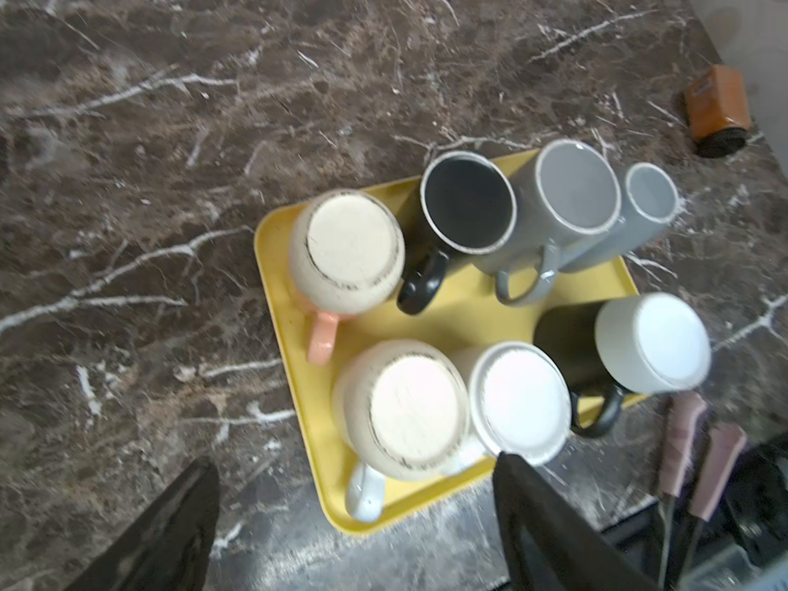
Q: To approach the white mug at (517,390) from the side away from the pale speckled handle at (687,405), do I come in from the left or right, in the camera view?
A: left
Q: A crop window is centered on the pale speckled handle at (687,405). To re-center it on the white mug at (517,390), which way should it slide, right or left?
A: left
